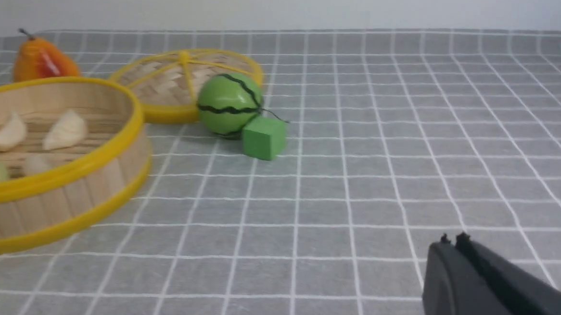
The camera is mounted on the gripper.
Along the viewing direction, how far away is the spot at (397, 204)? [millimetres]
421mm

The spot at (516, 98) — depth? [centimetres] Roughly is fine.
60cm

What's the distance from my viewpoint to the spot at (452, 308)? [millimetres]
83mm

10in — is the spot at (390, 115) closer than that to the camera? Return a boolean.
False

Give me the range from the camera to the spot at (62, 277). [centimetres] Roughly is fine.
35cm

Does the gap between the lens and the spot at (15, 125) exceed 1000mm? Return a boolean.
False

